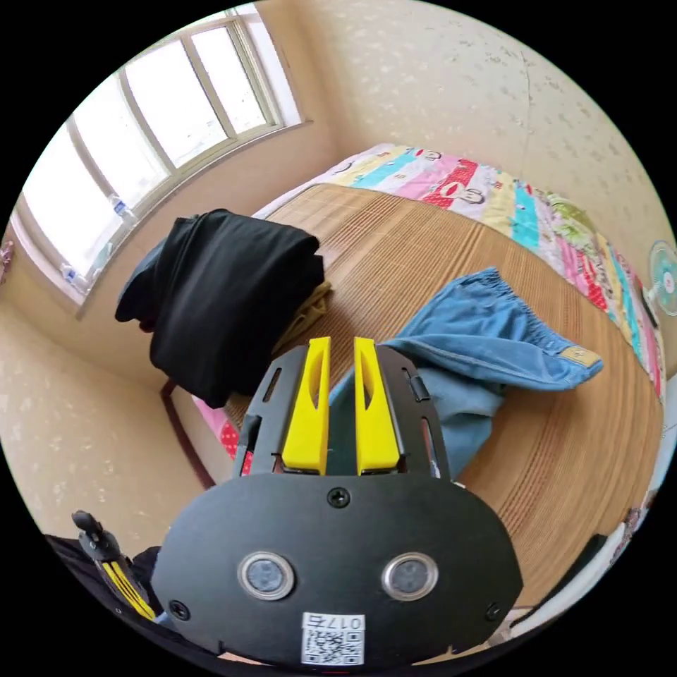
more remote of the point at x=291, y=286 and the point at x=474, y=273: point at x=474, y=273
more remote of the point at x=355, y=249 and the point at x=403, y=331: point at x=355, y=249
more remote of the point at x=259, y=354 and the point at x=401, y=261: point at x=401, y=261
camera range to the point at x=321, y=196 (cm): 70.8
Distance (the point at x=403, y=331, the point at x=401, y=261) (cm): 21.0
